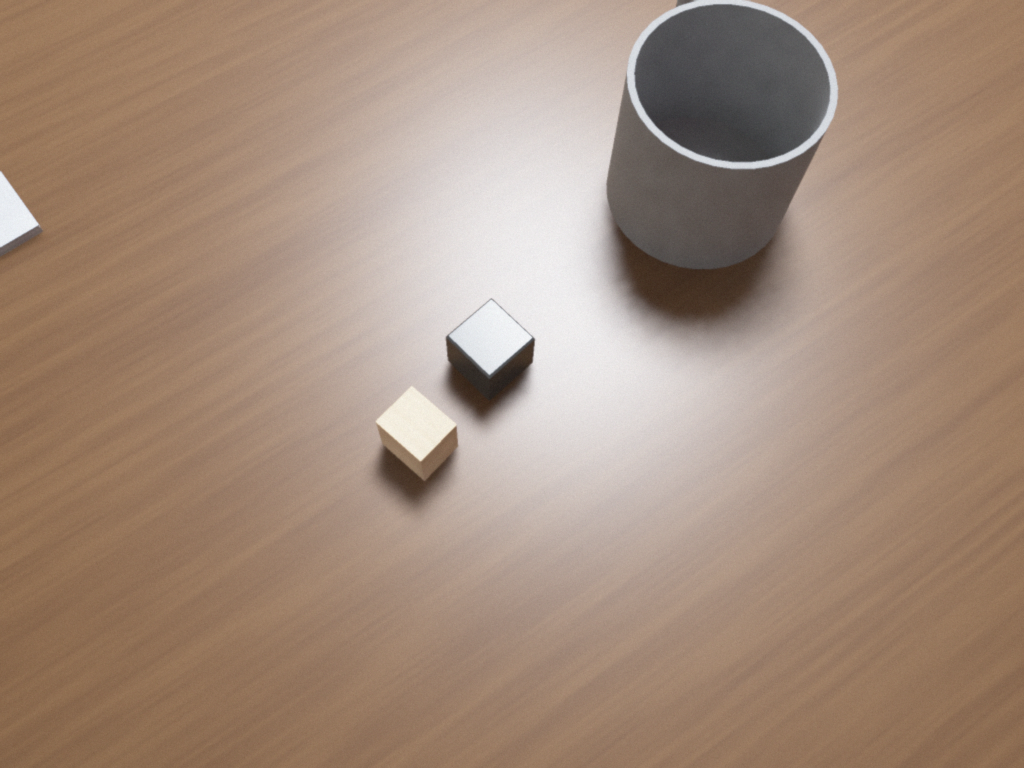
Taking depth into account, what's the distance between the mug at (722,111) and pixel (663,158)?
0.104 meters
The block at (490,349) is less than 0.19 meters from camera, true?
no
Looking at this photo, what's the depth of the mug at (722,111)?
0.508 meters
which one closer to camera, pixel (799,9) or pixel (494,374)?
pixel (494,374)
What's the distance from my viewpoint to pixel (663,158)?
0.423 meters
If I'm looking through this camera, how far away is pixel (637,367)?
0.467 meters
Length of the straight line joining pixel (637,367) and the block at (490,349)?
0.073 meters
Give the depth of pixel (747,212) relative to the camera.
0.443 meters
